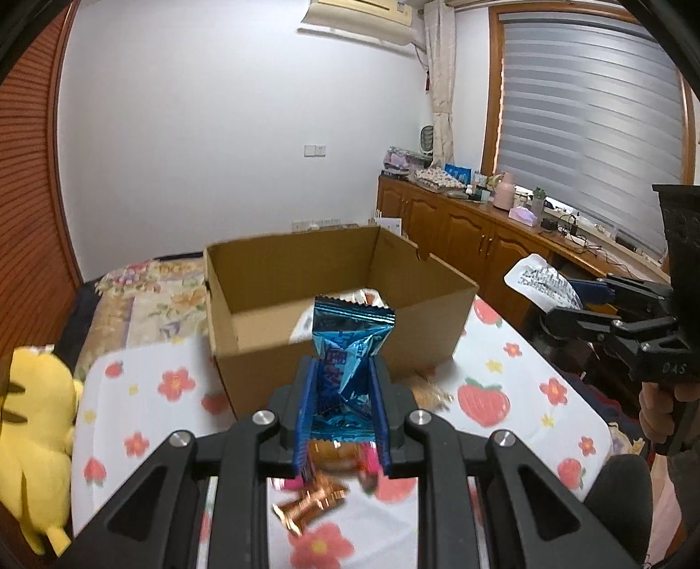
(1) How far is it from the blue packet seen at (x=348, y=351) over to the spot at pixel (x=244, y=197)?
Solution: Somewhere around 201.3 centimeters.
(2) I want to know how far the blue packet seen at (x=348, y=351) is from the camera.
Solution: Maybe 11.9 centimeters.
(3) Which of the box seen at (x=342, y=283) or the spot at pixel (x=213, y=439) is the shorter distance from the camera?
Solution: That's the spot at pixel (x=213, y=439).
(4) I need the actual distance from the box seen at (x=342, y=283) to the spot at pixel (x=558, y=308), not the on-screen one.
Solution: Somewhere around 40.4 centimeters.
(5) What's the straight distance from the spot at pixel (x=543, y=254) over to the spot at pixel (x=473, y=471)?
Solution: Just about 142.8 centimeters.
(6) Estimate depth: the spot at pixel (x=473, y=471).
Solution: The camera is 6.2 centimeters from the spot at pixel (x=473, y=471).
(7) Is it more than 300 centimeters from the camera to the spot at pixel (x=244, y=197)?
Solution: No.
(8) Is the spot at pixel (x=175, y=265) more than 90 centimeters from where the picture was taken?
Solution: Yes.
